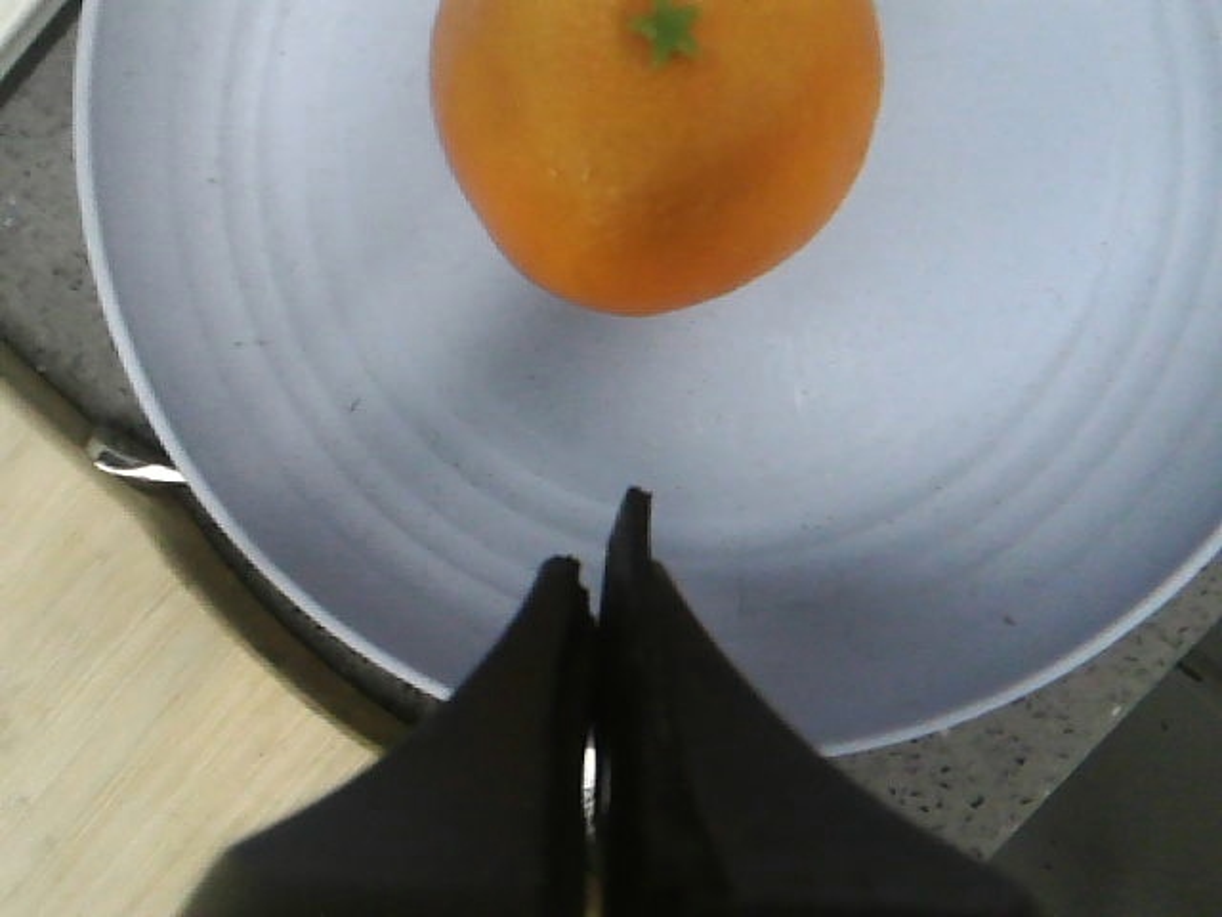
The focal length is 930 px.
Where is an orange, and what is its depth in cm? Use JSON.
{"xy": [646, 151], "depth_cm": 13.3}
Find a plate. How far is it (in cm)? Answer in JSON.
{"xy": [927, 453], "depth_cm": 18.9}
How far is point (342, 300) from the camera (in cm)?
19.6
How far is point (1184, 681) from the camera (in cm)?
19.0
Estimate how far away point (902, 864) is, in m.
0.061
